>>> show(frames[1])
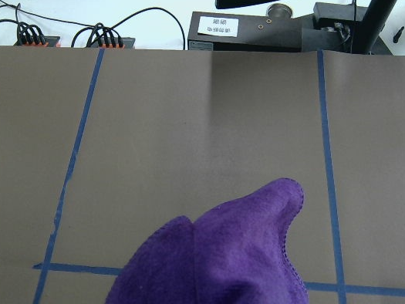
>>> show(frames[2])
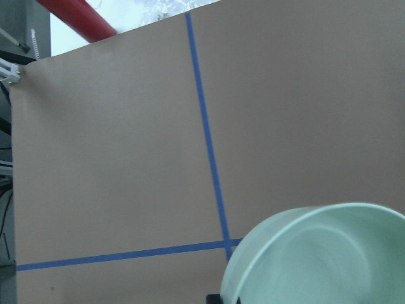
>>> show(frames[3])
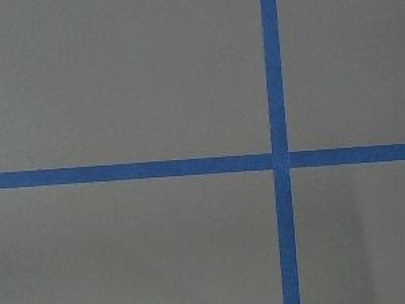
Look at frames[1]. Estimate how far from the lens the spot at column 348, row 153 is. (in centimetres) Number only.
56.2
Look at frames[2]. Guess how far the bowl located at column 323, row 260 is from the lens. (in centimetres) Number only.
20.6
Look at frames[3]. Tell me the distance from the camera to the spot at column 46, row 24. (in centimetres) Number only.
39.7
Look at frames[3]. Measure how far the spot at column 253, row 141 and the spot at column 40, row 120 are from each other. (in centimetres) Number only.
13.1
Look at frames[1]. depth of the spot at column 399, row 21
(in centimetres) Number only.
82.1
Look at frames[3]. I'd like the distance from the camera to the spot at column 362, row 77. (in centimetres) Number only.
38.4
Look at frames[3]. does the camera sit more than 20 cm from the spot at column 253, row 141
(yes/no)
yes
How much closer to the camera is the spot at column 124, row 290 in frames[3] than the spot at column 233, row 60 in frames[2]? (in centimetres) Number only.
10.8
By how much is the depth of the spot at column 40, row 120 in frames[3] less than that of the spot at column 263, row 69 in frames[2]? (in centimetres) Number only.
7.2
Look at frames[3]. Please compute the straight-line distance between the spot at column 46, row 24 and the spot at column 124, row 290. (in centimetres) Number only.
17.2
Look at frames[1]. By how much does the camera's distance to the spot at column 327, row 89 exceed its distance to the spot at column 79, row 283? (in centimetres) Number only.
13.9
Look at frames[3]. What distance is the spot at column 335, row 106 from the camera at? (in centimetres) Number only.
38.1
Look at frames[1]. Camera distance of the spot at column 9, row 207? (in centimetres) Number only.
52.8
